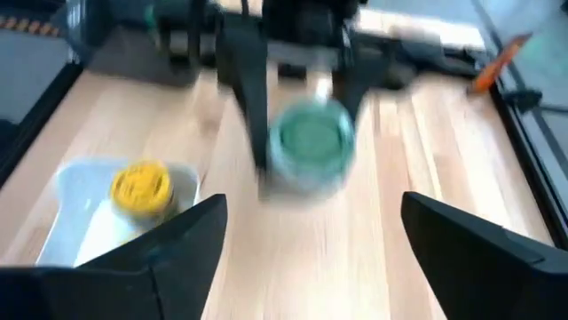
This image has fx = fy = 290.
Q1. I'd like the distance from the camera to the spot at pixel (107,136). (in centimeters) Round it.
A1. Roughly 40 centimetres

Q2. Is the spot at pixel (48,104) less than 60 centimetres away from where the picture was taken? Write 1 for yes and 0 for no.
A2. 1

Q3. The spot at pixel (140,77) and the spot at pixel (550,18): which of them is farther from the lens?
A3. The spot at pixel (550,18)

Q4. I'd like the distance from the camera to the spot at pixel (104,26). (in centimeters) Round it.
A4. Roughly 47 centimetres

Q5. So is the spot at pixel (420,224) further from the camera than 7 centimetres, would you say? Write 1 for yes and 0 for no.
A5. 1

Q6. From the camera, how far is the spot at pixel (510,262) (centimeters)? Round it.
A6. Roughly 6 centimetres

